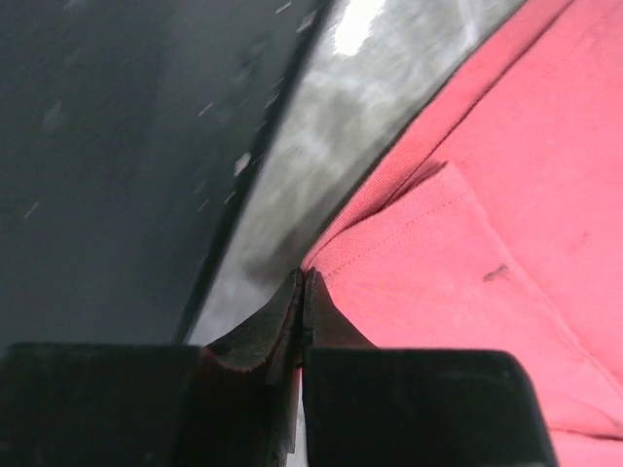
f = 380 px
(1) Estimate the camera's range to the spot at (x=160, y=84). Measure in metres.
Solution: 0.123 m
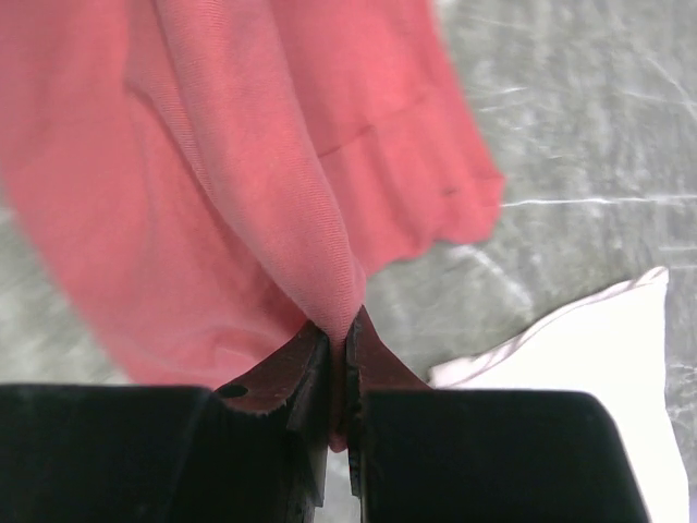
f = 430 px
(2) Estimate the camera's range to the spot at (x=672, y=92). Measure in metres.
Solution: 0.317 m
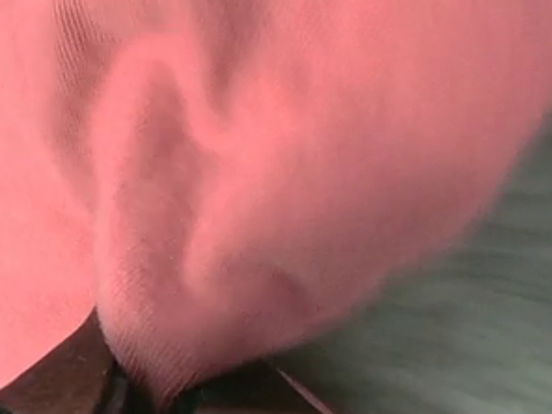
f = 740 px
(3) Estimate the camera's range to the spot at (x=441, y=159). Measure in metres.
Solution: 0.107 m
